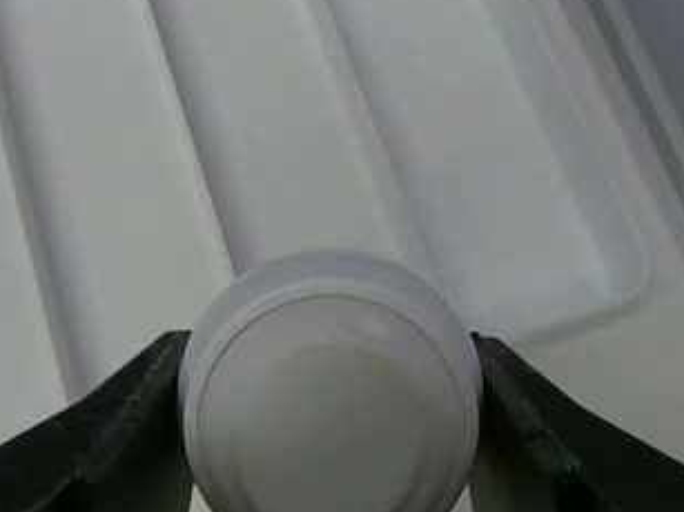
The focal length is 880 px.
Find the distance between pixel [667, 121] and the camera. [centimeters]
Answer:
Approximately 47.5 centimeters.
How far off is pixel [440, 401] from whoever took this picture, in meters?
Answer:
Approximately 0.109 meters.
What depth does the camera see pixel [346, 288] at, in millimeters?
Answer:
Approximately 112 millimeters.
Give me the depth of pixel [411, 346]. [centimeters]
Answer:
Approximately 10.9 centimeters.
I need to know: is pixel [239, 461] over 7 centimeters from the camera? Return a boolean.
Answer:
True
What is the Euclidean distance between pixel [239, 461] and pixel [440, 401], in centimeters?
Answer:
Approximately 2.6 centimeters.
